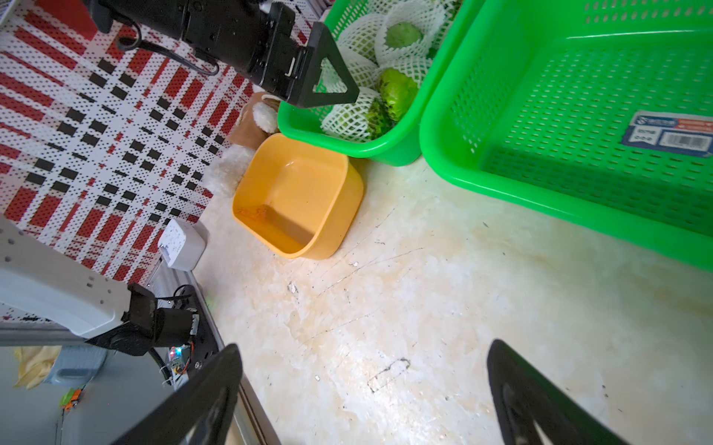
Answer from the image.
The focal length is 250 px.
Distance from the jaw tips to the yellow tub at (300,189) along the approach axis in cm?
37.1 cm

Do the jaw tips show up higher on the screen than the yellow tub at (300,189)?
no

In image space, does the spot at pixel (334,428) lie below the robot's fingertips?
yes

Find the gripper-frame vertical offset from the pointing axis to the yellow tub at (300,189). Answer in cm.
down: 7.2 cm

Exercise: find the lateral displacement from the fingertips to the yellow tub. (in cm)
left: 11.0 cm

